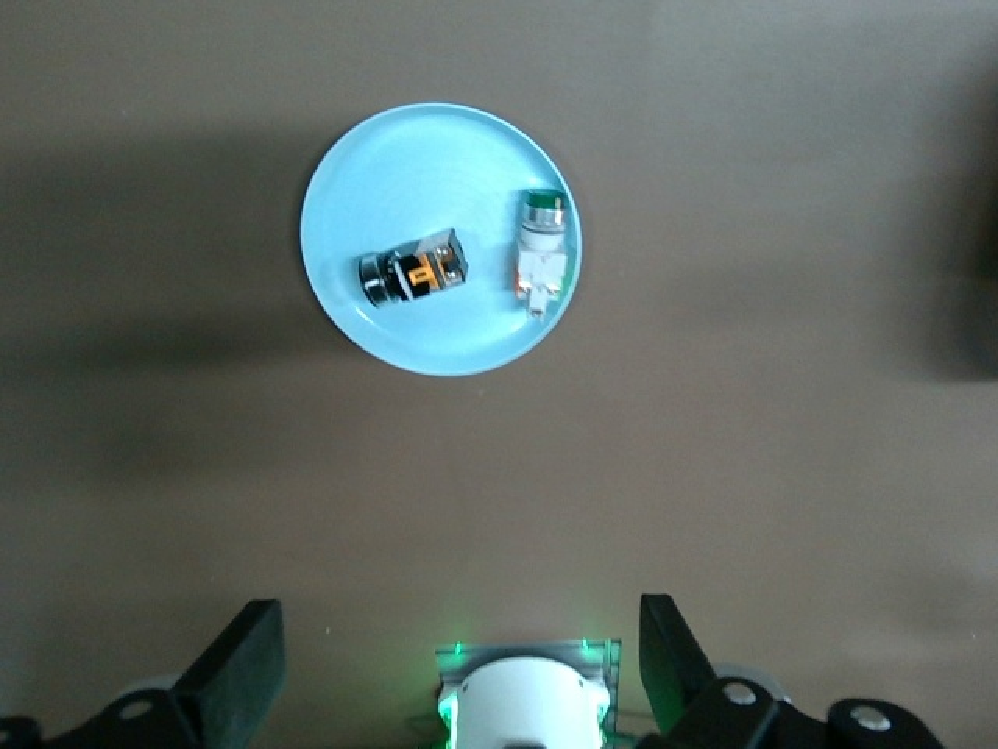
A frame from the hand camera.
**With the round blue plate located at (351, 194) as reference, answer right or left: where is the small white-and-green component in the image?**
right

**Quick check: is the small white-and-green component less than 18 millimetres wide?**
no

**Considering the location of the small white-and-green component located at (541, 252), what displacement along the camera's left/right, up/down and forward/back would the orange switch located at (414, 273) need to reach it?**
82 millimetres right, then 13 millimetres up, then 5 millimetres back

